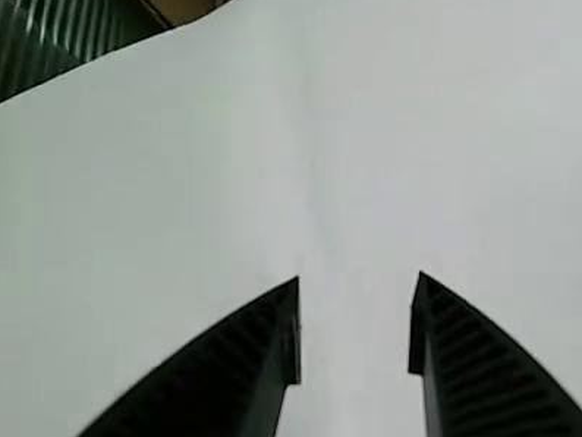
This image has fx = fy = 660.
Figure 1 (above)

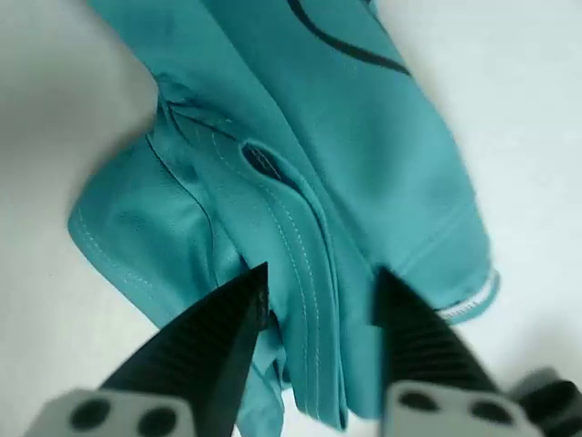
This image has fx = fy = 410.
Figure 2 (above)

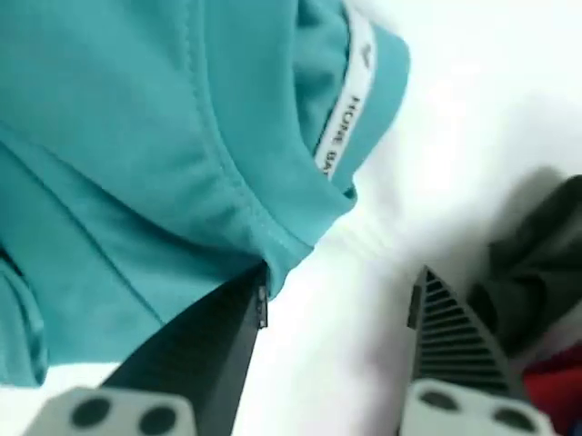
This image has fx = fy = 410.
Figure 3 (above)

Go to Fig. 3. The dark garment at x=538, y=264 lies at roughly 13.2 cm from the camera.
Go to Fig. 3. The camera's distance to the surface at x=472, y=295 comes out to 14.1 cm.
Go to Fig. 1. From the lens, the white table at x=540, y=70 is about 40.1 cm away.
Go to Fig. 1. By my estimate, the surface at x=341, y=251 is 39.1 cm from the camera.
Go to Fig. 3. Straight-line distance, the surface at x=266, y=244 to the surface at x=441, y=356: 5.9 cm.
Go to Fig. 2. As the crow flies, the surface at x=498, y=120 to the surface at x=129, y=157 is 14.8 cm.
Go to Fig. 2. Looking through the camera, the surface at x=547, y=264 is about 18.9 cm away.
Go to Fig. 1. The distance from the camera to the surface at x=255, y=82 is 50.5 cm.
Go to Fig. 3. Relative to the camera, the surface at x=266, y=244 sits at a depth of 12.6 cm.
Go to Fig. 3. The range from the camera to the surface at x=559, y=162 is 13.9 cm.
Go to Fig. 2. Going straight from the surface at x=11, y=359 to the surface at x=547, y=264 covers 24.7 cm.
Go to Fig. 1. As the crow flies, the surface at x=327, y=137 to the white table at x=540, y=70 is 14.3 cm.
